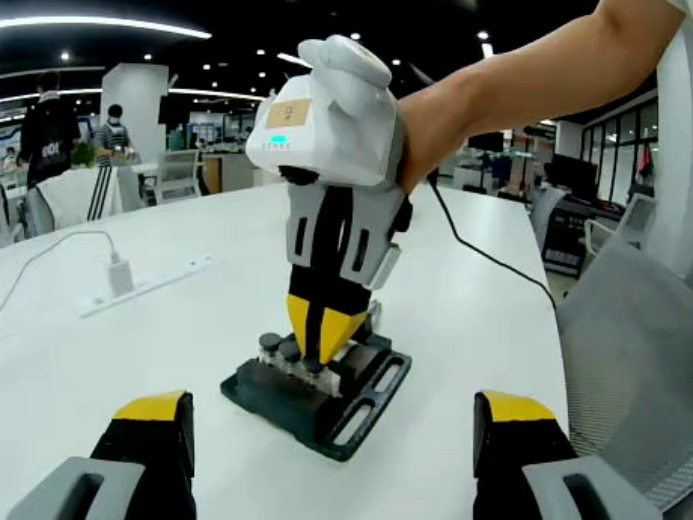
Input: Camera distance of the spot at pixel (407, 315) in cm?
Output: 42.6
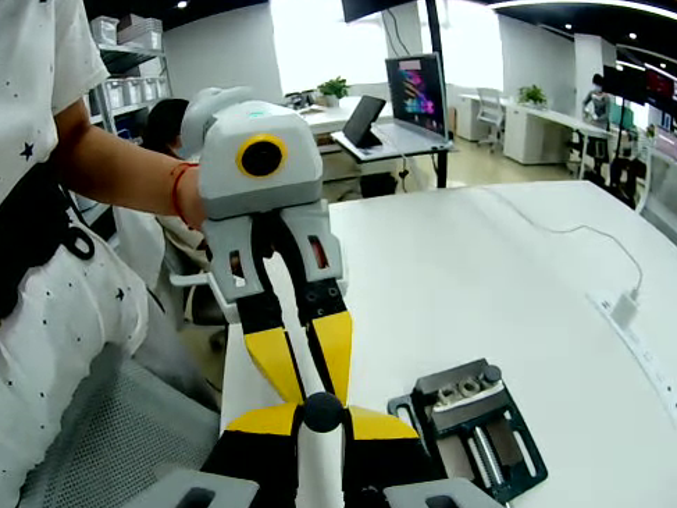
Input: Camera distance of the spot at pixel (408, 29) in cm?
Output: 325.9
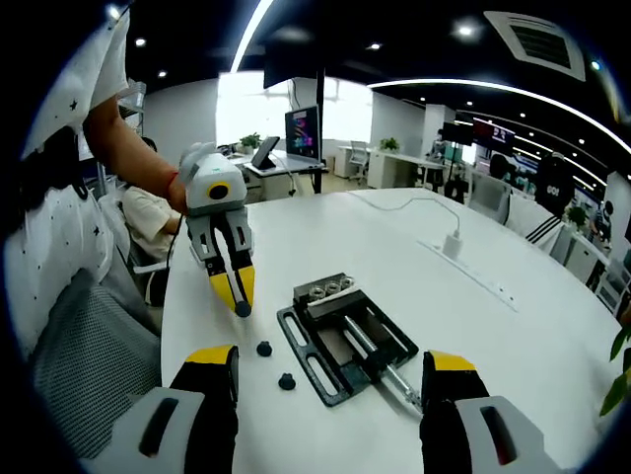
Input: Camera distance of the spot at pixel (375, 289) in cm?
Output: 33.9
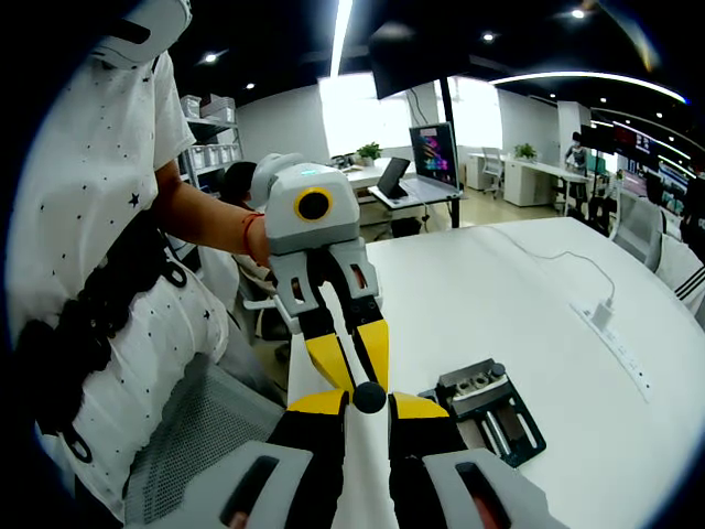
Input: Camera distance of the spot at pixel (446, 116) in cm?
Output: 64.9
